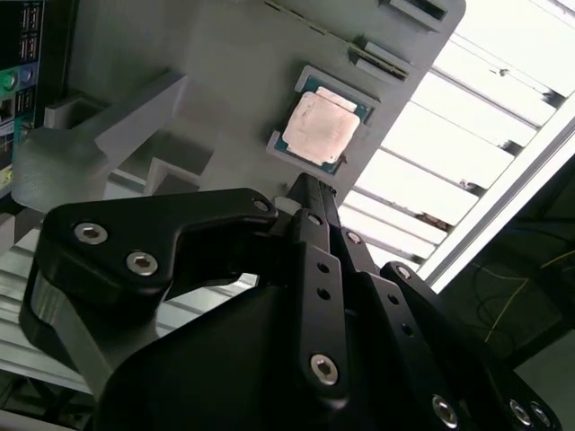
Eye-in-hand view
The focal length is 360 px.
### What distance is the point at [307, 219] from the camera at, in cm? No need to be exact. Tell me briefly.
The camera sees the point at [307, 219] at a depth of 13 centimeters.

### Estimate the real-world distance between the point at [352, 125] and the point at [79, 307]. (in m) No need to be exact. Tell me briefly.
Measured in 3D, the distance from the point at [352, 125] to the point at [79, 307] is 0.20 meters.

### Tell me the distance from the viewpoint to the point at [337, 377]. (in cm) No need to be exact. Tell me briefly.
Seen from the camera, the point at [337, 377] lies at a depth of 6 centimeters.

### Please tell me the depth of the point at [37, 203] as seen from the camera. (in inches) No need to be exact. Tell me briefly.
The point at [37, 203] is at a depth of 5 inches.

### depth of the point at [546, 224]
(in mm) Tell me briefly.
The range from the camera to the point at [546, 224] is 1173 millimeters.

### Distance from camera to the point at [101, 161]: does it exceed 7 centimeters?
Yep.

